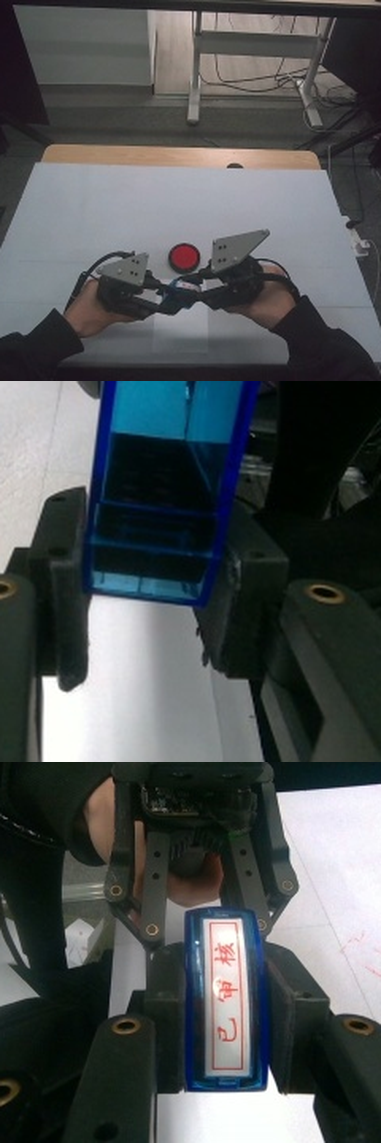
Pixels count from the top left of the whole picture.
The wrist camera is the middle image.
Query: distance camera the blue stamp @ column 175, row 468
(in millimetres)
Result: 93 millimetres.
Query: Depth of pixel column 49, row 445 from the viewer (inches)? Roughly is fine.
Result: 11 inches.
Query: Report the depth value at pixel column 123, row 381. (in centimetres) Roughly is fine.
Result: 9 centimetres.
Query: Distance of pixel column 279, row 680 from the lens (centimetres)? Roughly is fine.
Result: 9 centimetres.
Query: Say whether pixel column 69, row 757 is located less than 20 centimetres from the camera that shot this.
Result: Yes.
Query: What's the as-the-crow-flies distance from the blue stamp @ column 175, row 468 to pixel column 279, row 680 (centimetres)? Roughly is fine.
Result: 5 centimetres.
